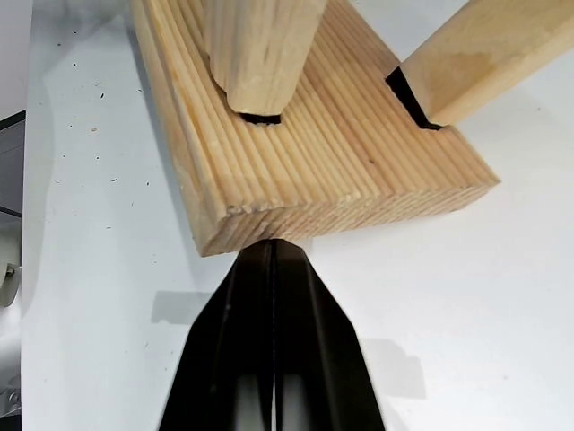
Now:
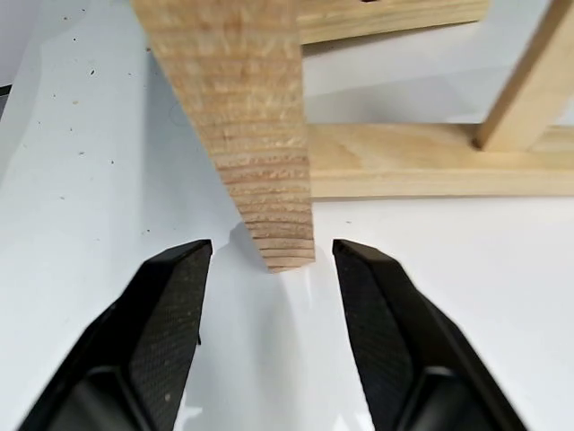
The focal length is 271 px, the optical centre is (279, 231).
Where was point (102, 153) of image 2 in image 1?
[134, 176]
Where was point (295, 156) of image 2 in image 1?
moved
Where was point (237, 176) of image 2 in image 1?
moved
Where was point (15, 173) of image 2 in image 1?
[54, 211]
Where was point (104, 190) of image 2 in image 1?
[146, 214]
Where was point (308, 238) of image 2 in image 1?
moved
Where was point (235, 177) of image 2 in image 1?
moved
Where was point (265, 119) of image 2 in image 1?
moved
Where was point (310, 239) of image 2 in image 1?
moved
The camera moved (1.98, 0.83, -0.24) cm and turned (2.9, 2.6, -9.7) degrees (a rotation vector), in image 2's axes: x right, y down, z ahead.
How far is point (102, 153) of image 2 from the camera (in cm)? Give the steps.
Same point in image 1: (134, 176)
Lens distortion: small
With the camera's turn undone = (134, 176) rotated by (-2.9, -2.6, 9.7) degrees = (130, 164)
Shift in x = 130 − 102 = 28 px
Pixels from centre = 130 − 279 = -149 px
Depth = (focal length × move right − pixels from centre × move ahead) / shift = (271 × 1.98 − (-149) × (-0.24)) / 28 = (536.58 − 35.76) / 28 = 500.82 / 28 = 17.9 cm
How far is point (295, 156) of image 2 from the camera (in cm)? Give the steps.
Same point in image 1: it moved, so can't triangulate
Depth ≈ 7.5 cm
